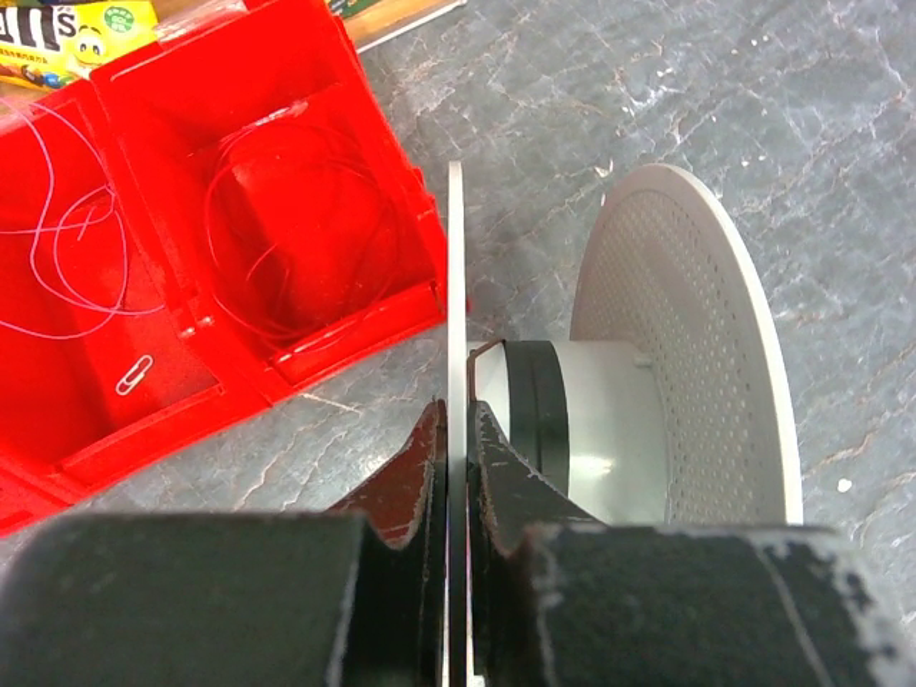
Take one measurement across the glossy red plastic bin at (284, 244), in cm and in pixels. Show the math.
True span ≈ 18.1 cm
Edge pixels: (78, 83), (243, 419)
Span in the image = √((243 − 78)² + (419 − 83)²) = 374 px
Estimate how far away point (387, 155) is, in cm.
26.0
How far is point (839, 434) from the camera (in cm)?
31.4
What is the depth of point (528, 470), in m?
0.099
